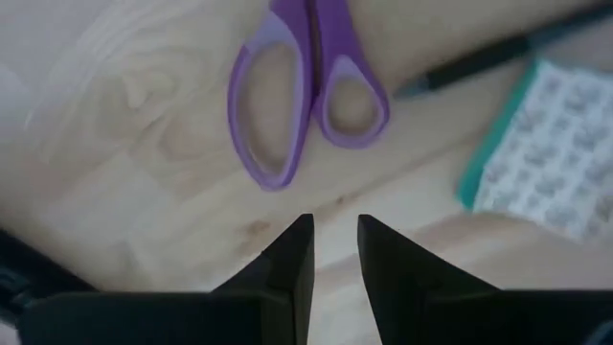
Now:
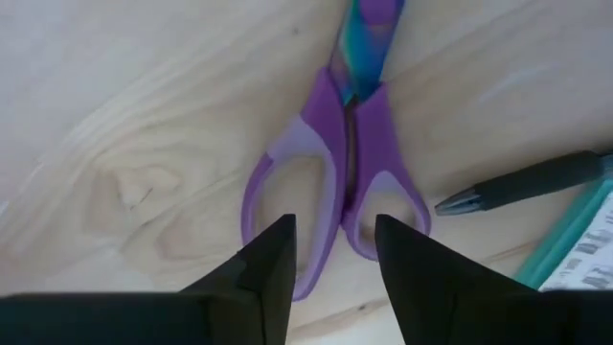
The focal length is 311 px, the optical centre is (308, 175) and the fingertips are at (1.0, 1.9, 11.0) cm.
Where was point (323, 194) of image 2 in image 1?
[294, 85]
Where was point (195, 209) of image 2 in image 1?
[190, 108]
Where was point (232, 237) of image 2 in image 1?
[222, 133]
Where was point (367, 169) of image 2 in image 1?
[329, 57]
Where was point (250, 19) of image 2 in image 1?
out of view
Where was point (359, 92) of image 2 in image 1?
out of view
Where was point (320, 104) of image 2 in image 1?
[286, 0]
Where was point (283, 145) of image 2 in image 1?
[258, 33]
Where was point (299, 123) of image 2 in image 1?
[270, 14]
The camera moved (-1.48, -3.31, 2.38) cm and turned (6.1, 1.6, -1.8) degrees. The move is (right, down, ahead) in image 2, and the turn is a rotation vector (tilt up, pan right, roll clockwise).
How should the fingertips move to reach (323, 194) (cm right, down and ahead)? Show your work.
In image 1: (294, 85)
Lens distortion: small
Corrected for the turn = (294, 85) rotated by (-6.1, -1.6, 1.8) degrees = (288, 119)
Disparity in y = 119 - 194 = -75 px
Pixels from centre = 119 - 175 = -56 px
Depth = (focal length * move down - pixels from centre * move ahead) / disparity = (311 * (-3.31) - (-56) * 2.38) / (-75) = (-1029.41 - (-133.28)) / (-75) = -896.13 / (-75) = 11.9 cm
Right of the camera = (x - centre x) * depth / focal length = (323 - 308) * 11.9 / 311 = 0.6 cm
Down from the camera = (y - centre y) * depth / focal length = (194 - 175) * 11.9 / 311 = 0.7 cm
Offset = (right, down, depth) - fingertips = (0.6, 0.7, 11.9) - (1.0, 1.9, 11.0) = (-0.4, -1.2, 0.9) cm
Is that point where the fingertips would close? maybe
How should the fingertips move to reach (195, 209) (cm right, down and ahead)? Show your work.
In image 1: (190, 108)
Lens distortion: small
Corrected for the turn = (190, 108) rotated by (-6.1, -1.6, 1.8) degrees = (184, 138)
Disparity in y = 138 - 209 = -71 px
Pixels from centre = 138 - 175 = -37 px
Depth = (focal length * move down - pixels from centre * move ahead) / disparity = (311 * (-3.31) - (-37) * 2.38) / (-71) = (-1029.41 - (-88.06)) / (-71) = -941.35 / (-71) = 13.3 cm
Right of the camera = (x - centre x) * depth / focal length = (195 - 308) * 13.3 / 311 = -4.8 cm
Down from the camera = (y - centre y) * depth / focal length = (209 - 175) * 13.3 / 311 = 1.5 cm
Offset = (right, down, depth) - fingertips = (-4.8, 1.5, 13.3) - (1.0, 1.9, 11.0) = (-5.8, -0.4, 2.3) cm
Is that point where the fingertips would close? no
